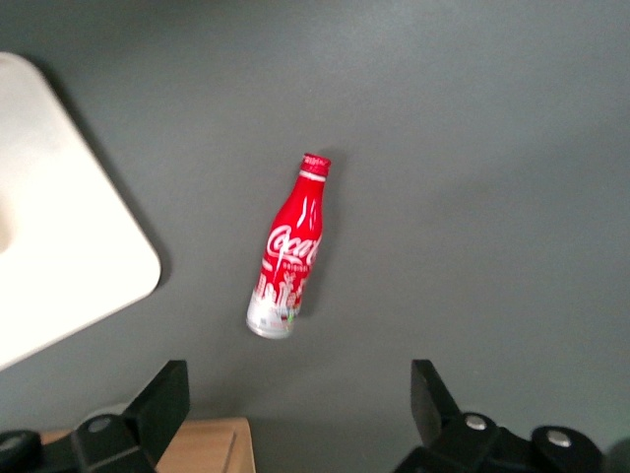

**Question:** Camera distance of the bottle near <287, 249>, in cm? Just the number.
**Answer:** 35.7

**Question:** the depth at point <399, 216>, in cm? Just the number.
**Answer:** 41.1

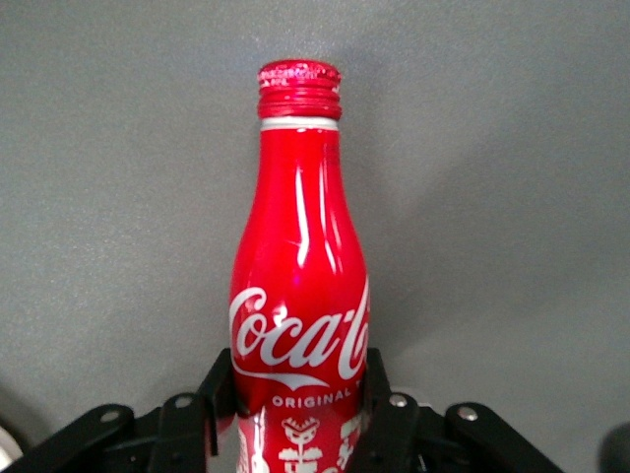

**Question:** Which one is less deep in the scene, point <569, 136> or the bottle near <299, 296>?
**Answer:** bottle near <299, 296>

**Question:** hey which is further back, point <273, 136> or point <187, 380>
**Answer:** point <187, 380>

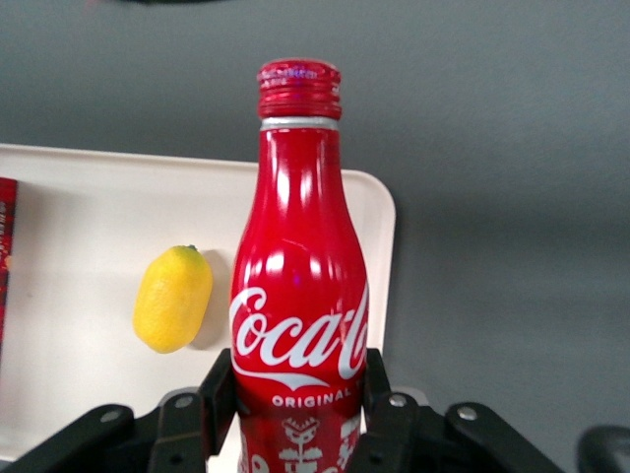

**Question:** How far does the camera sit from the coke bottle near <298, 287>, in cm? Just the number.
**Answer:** 10.9

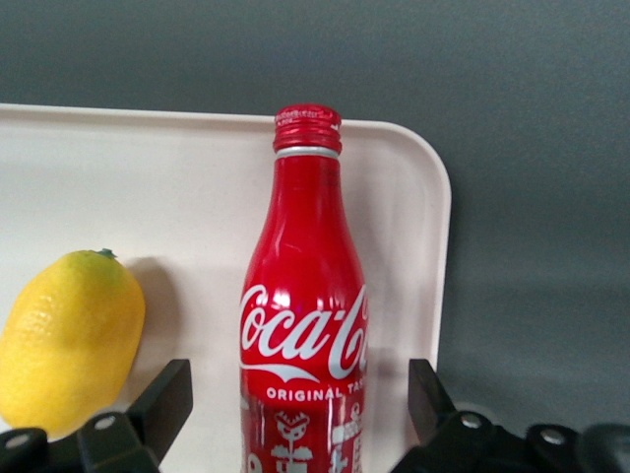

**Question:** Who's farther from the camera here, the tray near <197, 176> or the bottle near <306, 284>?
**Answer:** tray

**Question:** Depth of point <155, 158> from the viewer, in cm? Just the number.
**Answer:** 20.3

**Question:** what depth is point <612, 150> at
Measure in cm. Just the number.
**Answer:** 17.9

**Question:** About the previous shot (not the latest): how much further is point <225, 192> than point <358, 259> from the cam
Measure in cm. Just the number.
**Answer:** 20.2

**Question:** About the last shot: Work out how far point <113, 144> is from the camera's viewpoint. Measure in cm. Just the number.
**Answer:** 20.6

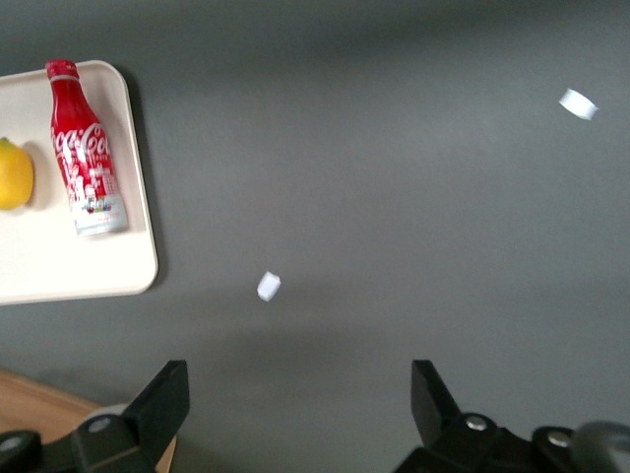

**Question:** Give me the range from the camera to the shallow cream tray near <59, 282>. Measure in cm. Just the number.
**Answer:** 47.3

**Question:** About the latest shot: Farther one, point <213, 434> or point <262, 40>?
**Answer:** point <213, 434>

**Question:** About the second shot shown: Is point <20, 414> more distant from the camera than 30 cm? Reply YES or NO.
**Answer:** NO

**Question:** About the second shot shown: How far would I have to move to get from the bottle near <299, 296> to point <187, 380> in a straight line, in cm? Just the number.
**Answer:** 9.2

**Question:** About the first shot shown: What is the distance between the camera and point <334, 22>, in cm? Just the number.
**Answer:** 36.3

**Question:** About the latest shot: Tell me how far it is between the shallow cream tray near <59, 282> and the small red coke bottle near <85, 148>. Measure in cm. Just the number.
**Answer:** 18.3

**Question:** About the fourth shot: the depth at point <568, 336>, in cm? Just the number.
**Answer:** 17.7

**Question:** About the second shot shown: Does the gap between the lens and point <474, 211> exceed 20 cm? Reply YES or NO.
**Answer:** NO

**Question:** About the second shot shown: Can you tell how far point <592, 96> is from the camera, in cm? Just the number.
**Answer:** 16.0

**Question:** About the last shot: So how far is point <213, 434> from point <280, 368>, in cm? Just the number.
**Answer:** 13.0

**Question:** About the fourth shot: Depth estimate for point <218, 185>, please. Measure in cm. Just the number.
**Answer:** 19.8

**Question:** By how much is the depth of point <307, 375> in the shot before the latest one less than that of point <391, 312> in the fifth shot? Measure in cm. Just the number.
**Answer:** 29.3

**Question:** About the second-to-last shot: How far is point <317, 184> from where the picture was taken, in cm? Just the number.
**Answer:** 15.1

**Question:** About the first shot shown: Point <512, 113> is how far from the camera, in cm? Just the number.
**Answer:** 39.0

